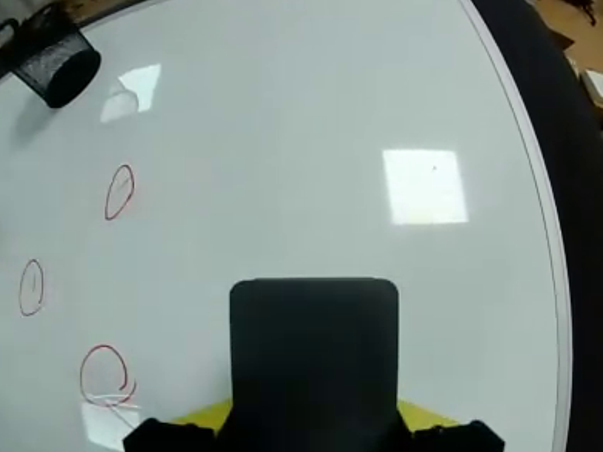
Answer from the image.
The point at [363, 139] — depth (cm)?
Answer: ~23.0 centimeters
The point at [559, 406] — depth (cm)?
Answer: ~16.5 centimeters
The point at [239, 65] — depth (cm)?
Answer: ~25.9 centimeters
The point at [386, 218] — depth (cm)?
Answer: ~21.3 centimeters
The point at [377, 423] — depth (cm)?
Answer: ~8.5 centimeters
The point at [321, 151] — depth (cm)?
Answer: ~22.9 centimeters
